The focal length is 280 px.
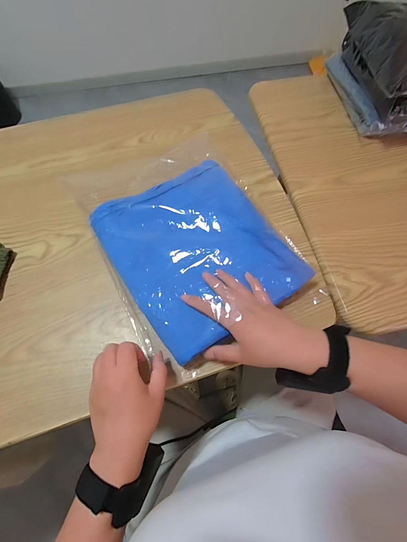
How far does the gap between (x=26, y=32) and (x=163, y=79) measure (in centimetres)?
78.1

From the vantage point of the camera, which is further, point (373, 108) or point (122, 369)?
point (373, 108)

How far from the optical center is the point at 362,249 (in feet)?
1.47

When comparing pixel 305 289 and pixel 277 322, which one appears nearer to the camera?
pixel 277 322

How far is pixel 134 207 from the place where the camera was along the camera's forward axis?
0.41 metres

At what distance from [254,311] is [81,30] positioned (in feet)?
6.72

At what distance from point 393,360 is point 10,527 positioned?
1.26 m

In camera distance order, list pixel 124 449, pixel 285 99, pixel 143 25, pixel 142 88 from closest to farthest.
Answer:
pixel 124 449 < pixel 285 99 < pixel 143 25 < pixel 142 88

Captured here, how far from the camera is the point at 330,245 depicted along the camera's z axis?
449 mm

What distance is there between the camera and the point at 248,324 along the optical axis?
330mm

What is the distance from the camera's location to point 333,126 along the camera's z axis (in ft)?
1.86

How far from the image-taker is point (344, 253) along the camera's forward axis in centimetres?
44.3

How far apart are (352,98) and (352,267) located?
37.9 cm

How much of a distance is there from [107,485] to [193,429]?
301mm

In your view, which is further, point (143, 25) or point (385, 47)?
point (143, 25)

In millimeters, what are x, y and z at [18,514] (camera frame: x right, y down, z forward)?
(-614, 808, 912)

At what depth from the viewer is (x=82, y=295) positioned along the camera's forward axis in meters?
0.42

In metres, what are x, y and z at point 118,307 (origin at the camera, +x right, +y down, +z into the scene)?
(-0.125, 0.054, 0.408)

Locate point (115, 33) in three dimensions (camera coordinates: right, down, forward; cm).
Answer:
(-51.8, -139.4, 161.5)

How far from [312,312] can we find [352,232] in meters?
0.17

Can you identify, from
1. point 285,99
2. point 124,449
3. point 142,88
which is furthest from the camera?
point 142,88

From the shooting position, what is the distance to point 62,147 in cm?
59.0

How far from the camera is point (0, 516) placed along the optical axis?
0.88m
